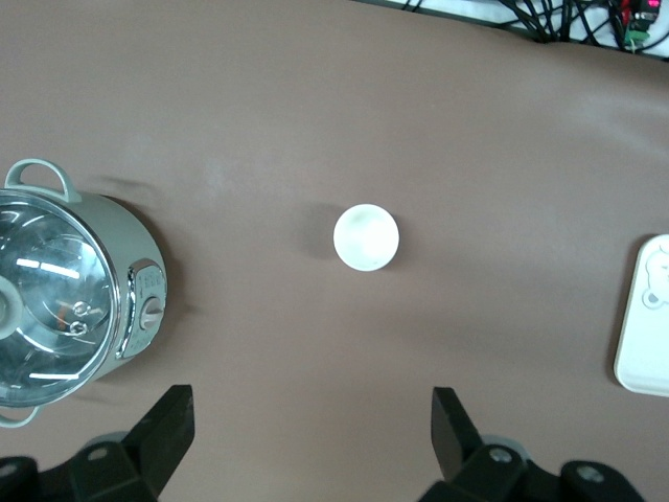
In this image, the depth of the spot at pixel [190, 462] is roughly 23.4 inches.
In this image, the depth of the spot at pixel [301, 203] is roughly 22.0 inches.
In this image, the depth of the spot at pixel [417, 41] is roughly 21.1 inches.
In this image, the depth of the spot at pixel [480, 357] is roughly 22.5 inches.
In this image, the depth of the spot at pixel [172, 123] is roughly 21.7 inches.
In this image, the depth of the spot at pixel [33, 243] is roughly 19.4 inches.
